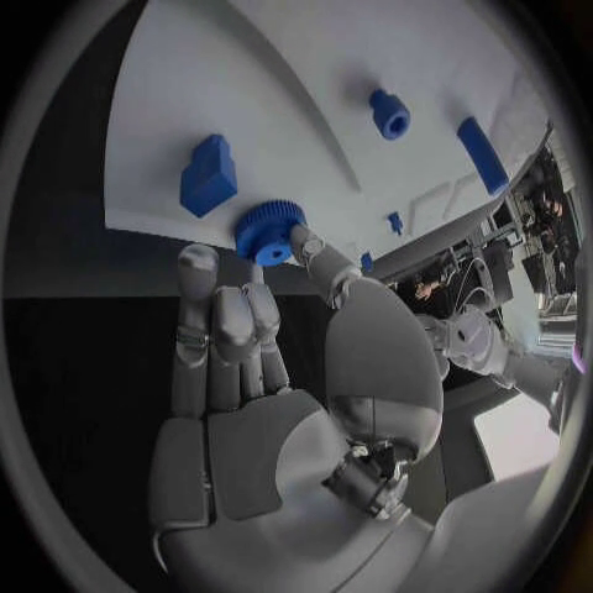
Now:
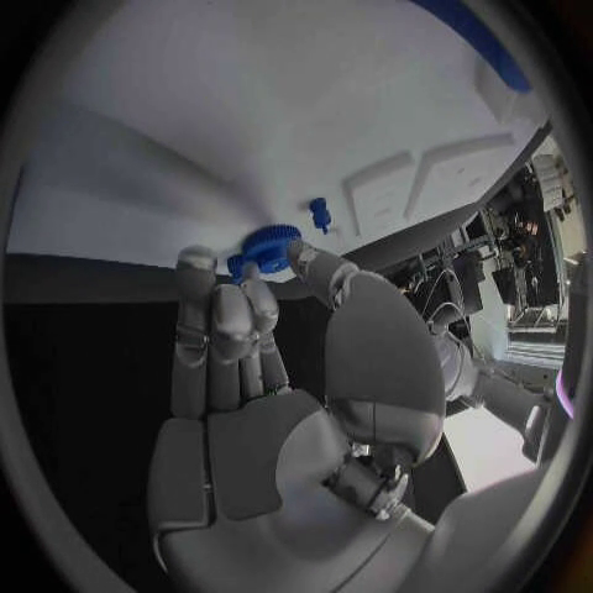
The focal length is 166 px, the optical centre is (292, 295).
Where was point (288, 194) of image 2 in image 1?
[381, 210]
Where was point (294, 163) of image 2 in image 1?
[391, 194]
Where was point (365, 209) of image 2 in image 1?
[419, 217]
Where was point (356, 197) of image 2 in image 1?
[417, 211]
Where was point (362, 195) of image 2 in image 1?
[421, 210]
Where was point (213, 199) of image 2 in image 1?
[343, 212]
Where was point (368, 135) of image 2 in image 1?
[430, 178]
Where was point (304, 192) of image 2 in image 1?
[389, 209]
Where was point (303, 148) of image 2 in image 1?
[399, 187]
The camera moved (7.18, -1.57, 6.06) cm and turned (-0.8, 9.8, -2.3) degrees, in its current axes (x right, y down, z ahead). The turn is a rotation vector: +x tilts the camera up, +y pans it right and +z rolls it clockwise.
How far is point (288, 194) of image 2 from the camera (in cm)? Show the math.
Match in image 1: (381, 210)
Lens distortion: too large to triangulate
Depth ≈ 10.5 cm
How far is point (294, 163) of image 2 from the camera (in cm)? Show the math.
Match in image 1: (391, 194)
Lens distortion: too large to triangulate
Depth ≈ 8.2 cm
